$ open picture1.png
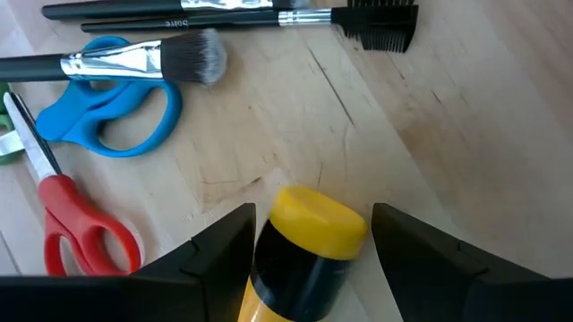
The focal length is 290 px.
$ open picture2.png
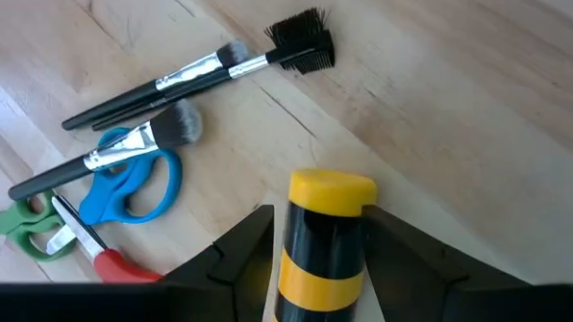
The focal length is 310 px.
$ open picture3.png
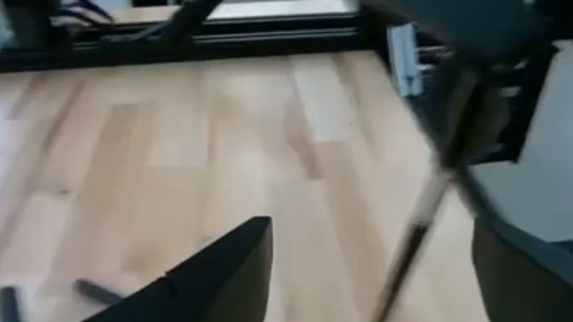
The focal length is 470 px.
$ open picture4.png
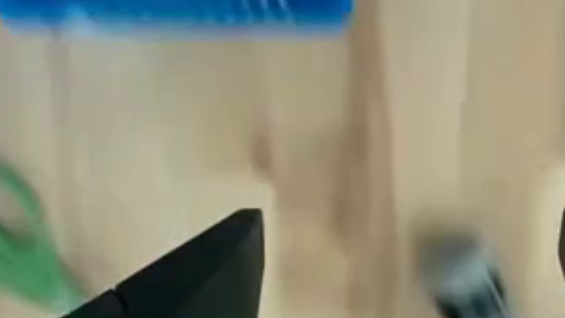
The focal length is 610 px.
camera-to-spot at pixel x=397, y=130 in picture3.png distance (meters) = 0.402
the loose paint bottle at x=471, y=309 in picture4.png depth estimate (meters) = 0.274
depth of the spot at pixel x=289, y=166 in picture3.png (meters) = 0.366
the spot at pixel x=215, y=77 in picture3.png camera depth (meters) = 0.492
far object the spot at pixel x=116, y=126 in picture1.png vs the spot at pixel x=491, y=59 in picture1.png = spot at pixel x=116, y=126 in picture1.png
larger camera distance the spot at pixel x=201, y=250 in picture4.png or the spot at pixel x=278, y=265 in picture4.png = spot at pixel x=278, y=265 in picture4.png
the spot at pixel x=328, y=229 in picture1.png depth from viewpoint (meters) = 0.091
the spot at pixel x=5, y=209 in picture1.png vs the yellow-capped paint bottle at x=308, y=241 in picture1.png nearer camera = yellow-capped paint bottle at x=308, y=241 in picture1.png
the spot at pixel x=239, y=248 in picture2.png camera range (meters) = 0.072
